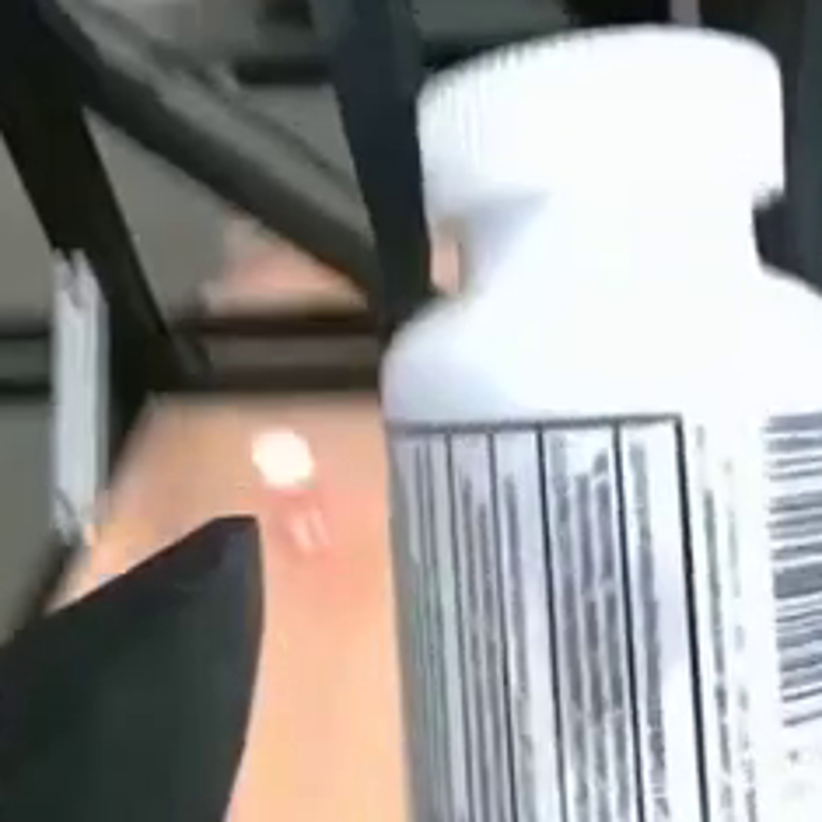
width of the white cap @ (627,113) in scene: 18 millimeters
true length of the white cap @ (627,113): 44 millimeters
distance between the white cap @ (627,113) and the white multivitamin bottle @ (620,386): 31 millimeters
